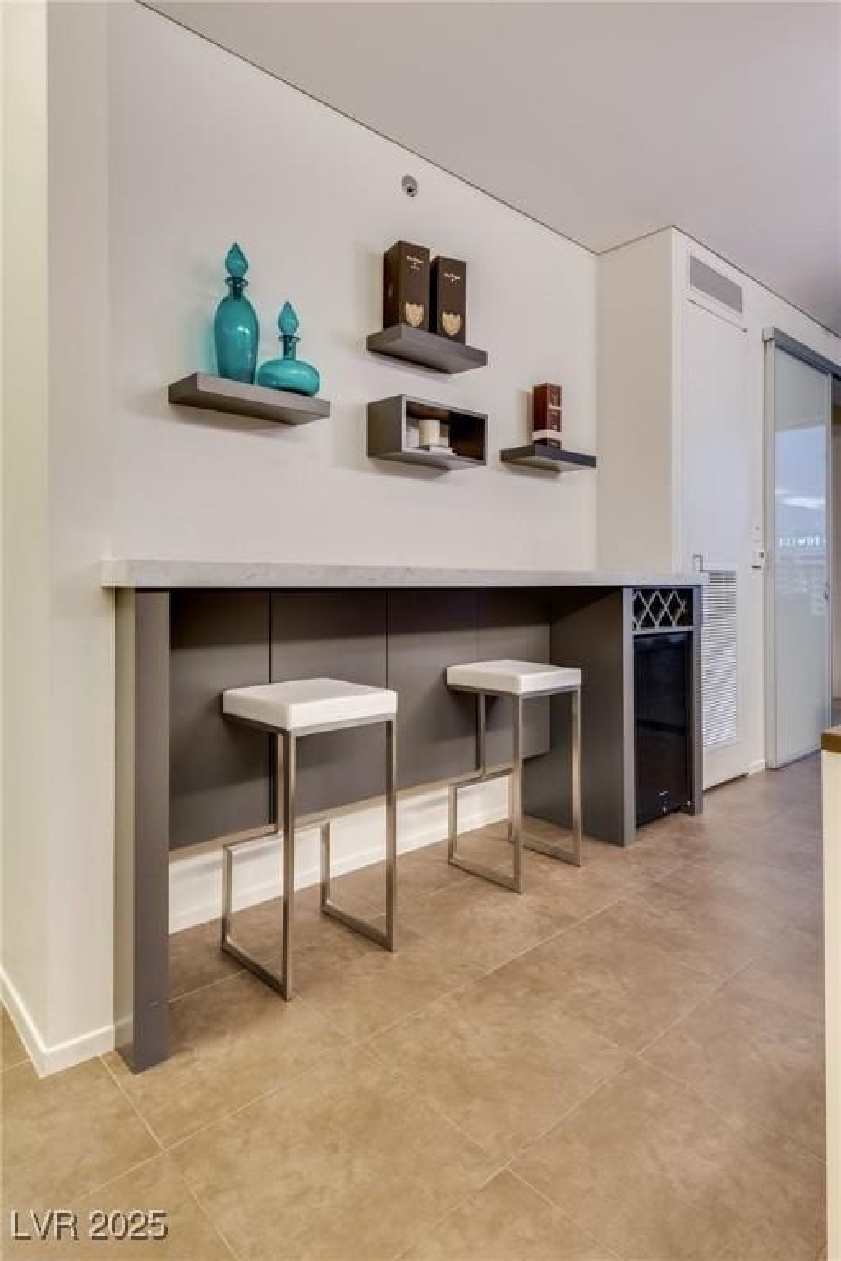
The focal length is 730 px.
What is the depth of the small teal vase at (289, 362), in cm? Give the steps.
Endpoints: (288, 301), (288, 392)
Real size ≈ 28.6 cm
Apparent size = 392 − 301 = 91 px
Distance = focal length × real size ÷ apparent size = 730 × 28.6 ÷ 91 = 229.4 cm
